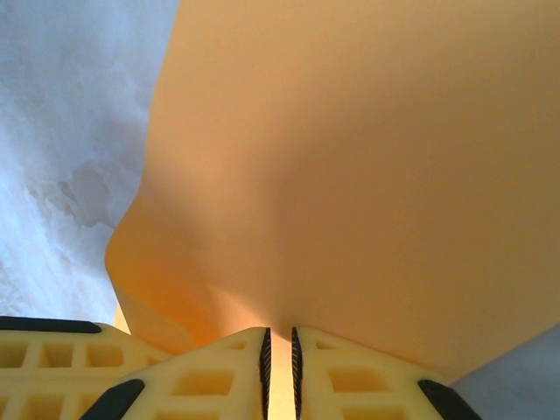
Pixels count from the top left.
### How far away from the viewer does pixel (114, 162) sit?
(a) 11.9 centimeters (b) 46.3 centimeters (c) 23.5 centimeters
a

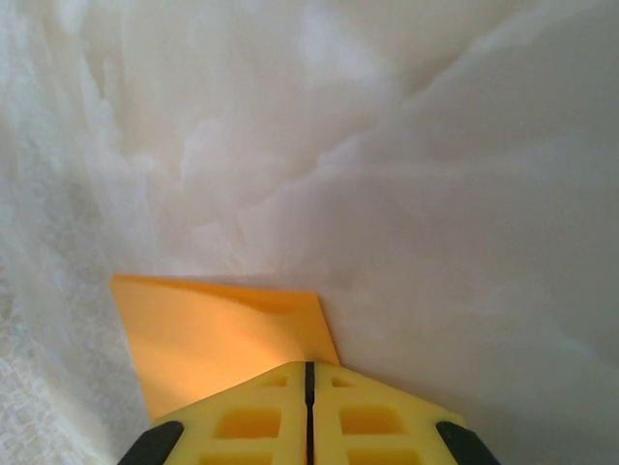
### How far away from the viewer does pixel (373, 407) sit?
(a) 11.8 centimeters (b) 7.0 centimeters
b

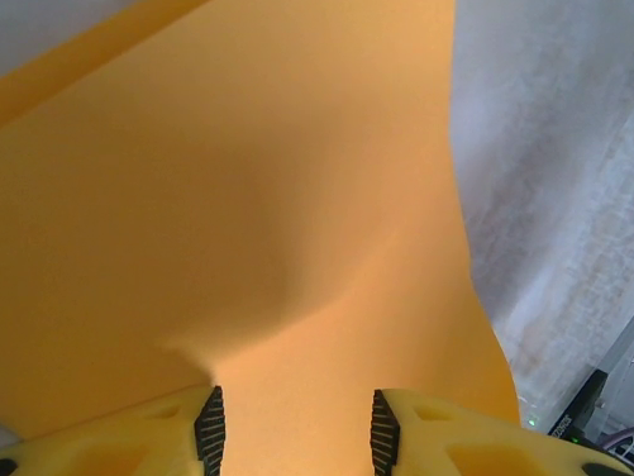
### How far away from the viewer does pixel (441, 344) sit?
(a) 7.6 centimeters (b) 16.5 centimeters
b

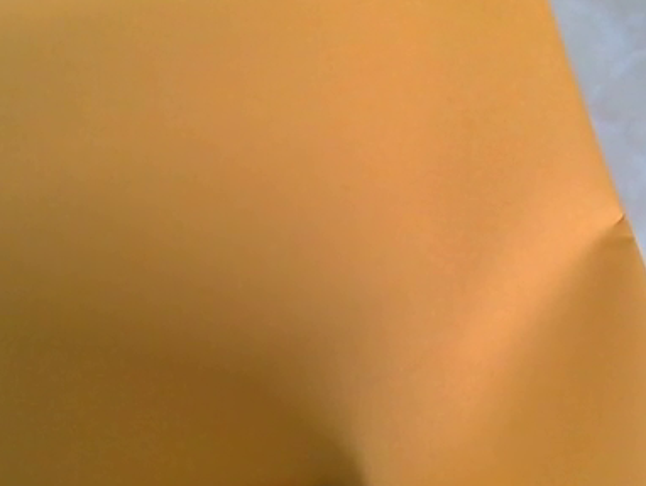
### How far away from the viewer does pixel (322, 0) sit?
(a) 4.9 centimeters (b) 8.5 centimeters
b

